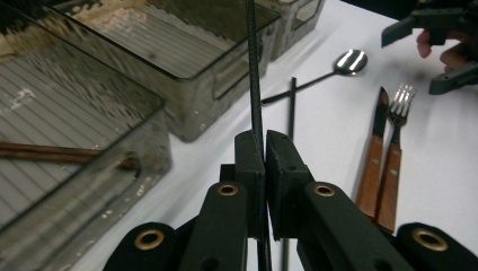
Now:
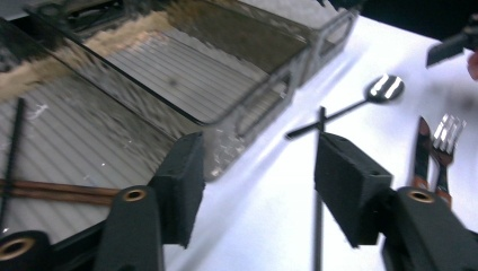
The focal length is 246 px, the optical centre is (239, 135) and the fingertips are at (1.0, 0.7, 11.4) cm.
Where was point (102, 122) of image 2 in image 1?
[83, 89]
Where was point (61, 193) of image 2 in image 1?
[46, 154]
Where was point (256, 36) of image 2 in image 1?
[231, 11]
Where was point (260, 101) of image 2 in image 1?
[235, 71]
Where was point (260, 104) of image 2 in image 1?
[235, 74]
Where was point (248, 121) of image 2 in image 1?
[224, 87]
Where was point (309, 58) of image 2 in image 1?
[280, 31]
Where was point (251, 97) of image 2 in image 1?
[225, 61]
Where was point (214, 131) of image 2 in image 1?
[191, 88]
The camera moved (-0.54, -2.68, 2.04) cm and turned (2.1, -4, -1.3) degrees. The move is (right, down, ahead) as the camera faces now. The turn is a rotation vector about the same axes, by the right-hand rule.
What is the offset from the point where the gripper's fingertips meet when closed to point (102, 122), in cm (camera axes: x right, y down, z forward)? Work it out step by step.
Match in image 1: (83, 89)
Lens distortion: small
With the camera's turn undone = (83, 89) rotated by (-2.1, 4, 1.3) degrees = (108, 97)
Shift in y = 97 - 122 = -25 px
Pixels from centre = 97 - 135 = -38 px
Depth = (focal length * move down - pixels from centre * move ahead) / shift = (246 * (-2.68) - (-38) * 2.04) / (-25) = (-659.28 - (-77.52)) / (-25) = -581.76 / (-25) = 23.3 cm
Right of the camera = (x - centre x) * depth / focal length = (102 - 239) * 23.3 / 246 = -13.0 cm
Down from the camera = (y - centre y) * depth / focal length = (122 - 135) * 23.3 / 246 = -1.2 cm
Offset = (right, down, depth) - fingertips = (-13.0, -1.2, 23.3) - (1.0, 0.7, 11.4) = (-14.0, -1.9, 11.9) cm
Is that point where the fingertips would close? no
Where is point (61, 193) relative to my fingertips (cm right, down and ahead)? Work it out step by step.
Match in image 1: (46, 154)
Lens distortion: small
With the camera's turn undone = (46, 154) rotated by (-2.1, 4, 1.3) degrees = (71, 158)
Shift in y = 158 - 193 = -35 px
Pixels from centre = 158 - 135 = 23 px
Depth = (focal length * move down - pixels from centre * move ahead) / shift = (246 * (-2.68) - 23 * 2.04) / (-35) = (-659.28 - 46.92) / (-35) = -706.2 / (-35) = 20.2 cm
Right of the camera ≈ -14.8 cm
Down from the camera ≈ 4.8 cm
Offset = (right, down, depth) - fingertips = (-14.8, 4.8, 20.2) - (1.0, 0.7, 11.4) = (-15.8, 4.1, 8.8) cm
Is that point where the fingertips would close? no
